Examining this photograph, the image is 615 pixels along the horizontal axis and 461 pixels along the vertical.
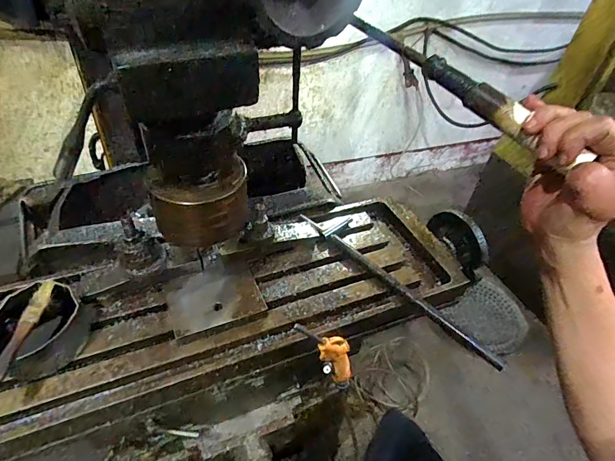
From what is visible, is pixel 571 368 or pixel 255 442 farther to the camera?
pixel 255 442

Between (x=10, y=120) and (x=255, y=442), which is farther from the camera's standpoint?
(x=10, y=120)

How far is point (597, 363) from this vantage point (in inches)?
13.51

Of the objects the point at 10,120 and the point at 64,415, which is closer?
the point at 64,415

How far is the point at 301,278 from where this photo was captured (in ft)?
2.006

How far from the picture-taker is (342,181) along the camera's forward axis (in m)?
2.206

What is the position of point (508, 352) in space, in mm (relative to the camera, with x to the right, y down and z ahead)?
(791, 484, 1566)

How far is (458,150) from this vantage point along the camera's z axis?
2409 millimetres

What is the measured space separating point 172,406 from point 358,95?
169.0 centimetres

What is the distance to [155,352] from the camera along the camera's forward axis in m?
0.498

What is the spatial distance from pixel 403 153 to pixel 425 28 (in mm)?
708

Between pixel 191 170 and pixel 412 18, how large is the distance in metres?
1.646

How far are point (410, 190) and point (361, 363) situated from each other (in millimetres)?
1232

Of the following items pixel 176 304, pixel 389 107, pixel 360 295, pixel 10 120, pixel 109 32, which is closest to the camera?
pixel 109 32

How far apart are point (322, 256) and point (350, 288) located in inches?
3.05

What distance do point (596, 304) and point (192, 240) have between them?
43.7 centimetres

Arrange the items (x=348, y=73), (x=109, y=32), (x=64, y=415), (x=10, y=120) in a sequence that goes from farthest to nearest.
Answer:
(x=348, y=73), (x=10, y=120), (x=64, y=415), (x=109, y=32)

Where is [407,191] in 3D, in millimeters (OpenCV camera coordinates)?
(599, -231, 2353)

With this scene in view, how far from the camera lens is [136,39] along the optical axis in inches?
12.00

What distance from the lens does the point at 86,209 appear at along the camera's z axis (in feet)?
2.483

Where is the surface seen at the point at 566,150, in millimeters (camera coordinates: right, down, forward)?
(190, -59, 293)

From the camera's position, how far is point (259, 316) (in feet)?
1.794

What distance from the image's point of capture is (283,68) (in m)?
1.604
